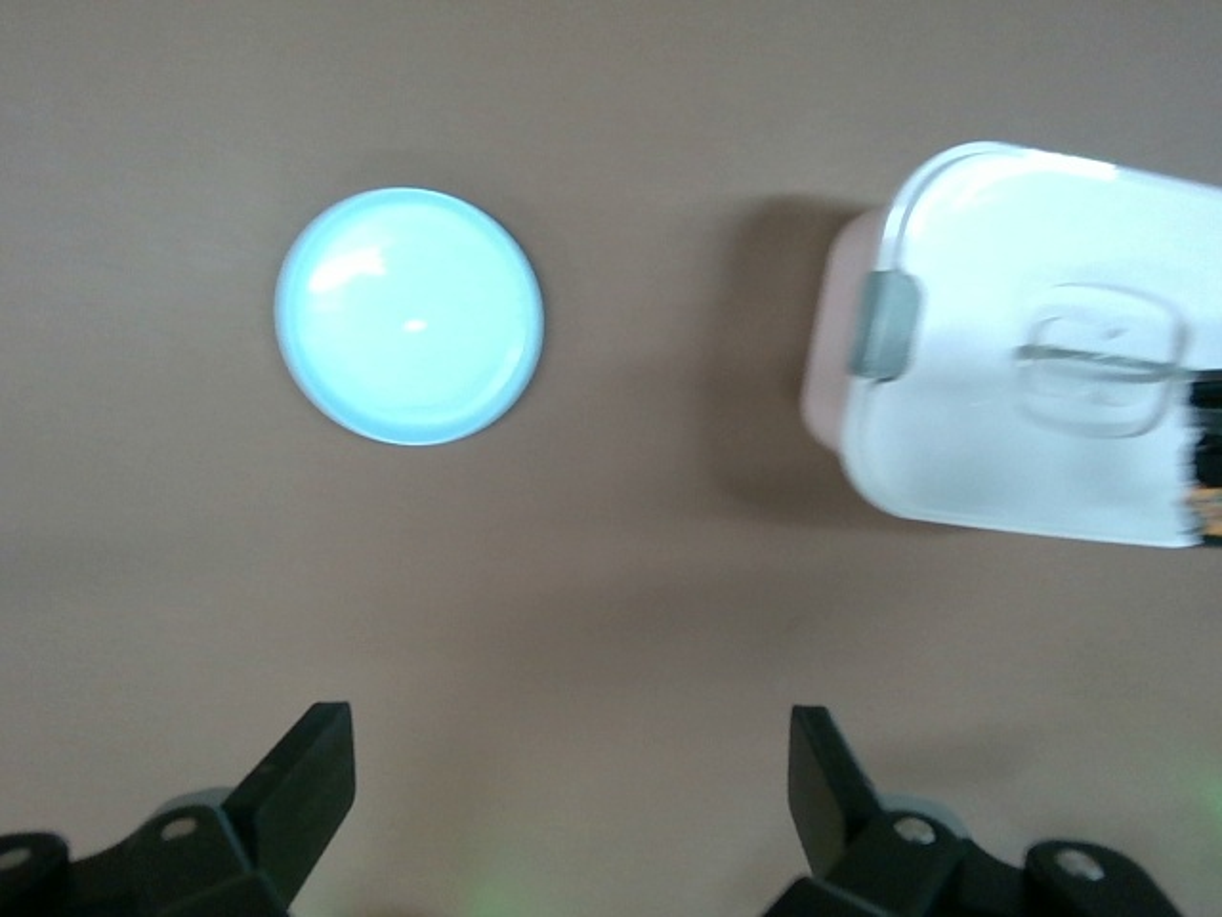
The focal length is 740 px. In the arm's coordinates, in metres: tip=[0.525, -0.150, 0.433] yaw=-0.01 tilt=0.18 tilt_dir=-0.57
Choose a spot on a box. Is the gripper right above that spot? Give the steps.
Box: pixel (995, 384)
Spot straight below the gripper: (522, 448)
Offset right in the image ≈ 0.300 m
Offset up in the image ≈ 0.054 m
Image right, in the arm's axes = (cos(yaw), sin(yaw)) = (cos(-0.01), sin(-0.01)) = (1.000, -0.010)
Image up, in the arm's axes = (-sin(yaw), cos(yaw)) = (0.010, 1.000)
Move = offset right × image right + offset up × image up = 0.300 × (1.000, -0.010) + 0.054 × (0.010, 1.000) = (0.301, 0.051) m
New position = tip + move = (0.525, -0.150) + (0.301, 0.051) = (0.826, -0.099) m
Distance to move = √(0.301² + 0.051²) = 0.305 m
Lined up (within 0.02 m)? 0.305 ≥ 0.02, so no
